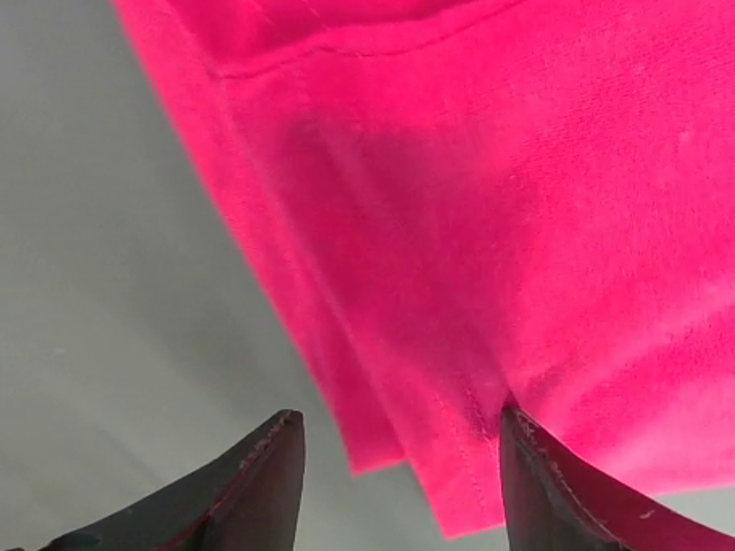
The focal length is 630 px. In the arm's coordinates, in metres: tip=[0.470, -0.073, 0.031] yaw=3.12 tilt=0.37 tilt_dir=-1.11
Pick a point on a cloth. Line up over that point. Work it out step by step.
Cloth: at (589, 190)
Spot straight below the gripper: (403, 411)
Offset right in the image ≈ 0.036 m
Offset up in the image ≈ 0.057 m
Image right, in the arm's axes = (cos(yaw), sin(yaw)) = (cos(3.12), sin(3.12)) = (-1.000, 0.022)
Image up, in the arm's axes = (-sin(yaw), cos(yaw)) = (-0.022, -1.000)
Move = offset right × image right + offset up × image up = 0.036 × (-1.000, 0.022) + 0.057 × (-0.022, -1.000) = (-0.037, -0.056) m
New position = tip + move = (0.470, -0.073) + (-0.037, -0.056) = (0.433, -0.129) m
Distance to move = √((-0.037)² + (-0.056)²) = 0.067 m
Lined up to begin with (within 0.02 m)? 0.067 ≥ 0.02, so no
